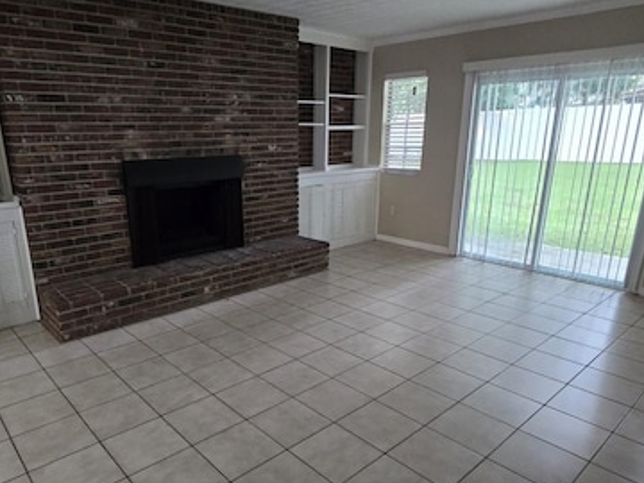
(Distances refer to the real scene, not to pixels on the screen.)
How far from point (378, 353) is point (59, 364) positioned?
2.12 meters

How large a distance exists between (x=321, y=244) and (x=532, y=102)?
2.48 m

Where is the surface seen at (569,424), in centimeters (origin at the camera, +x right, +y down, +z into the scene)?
(127, 96, 248)

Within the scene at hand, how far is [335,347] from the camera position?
129 inches

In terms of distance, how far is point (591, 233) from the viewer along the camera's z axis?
15.4 ft

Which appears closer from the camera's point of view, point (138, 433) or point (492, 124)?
point (138, 433)

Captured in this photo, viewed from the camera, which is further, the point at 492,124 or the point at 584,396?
the point at 492,124

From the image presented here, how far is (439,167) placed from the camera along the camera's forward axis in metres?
5.69

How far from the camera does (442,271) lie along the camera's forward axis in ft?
16.8

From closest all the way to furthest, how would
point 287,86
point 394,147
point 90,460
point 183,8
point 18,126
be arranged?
point 90,460
point 18,126
point 183,8
point 287,86
point 394,147

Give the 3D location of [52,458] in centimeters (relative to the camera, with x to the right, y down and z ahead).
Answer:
(-127, 102, 204)

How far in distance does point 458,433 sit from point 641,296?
2995 millimetres

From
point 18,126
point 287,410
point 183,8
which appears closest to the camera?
point 287,410

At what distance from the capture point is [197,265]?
4.07 metres

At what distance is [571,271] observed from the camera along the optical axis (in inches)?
192

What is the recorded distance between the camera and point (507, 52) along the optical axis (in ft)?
16.3

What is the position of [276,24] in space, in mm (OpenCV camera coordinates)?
(-472, -2086, 4733)

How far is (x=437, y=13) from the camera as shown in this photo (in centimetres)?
468

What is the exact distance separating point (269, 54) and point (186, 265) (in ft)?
7.36

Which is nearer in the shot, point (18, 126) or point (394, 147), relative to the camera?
point (18, 126)

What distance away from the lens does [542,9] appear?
15.0 ft

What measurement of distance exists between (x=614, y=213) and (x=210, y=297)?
12.2 feet

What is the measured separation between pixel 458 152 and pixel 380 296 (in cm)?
210
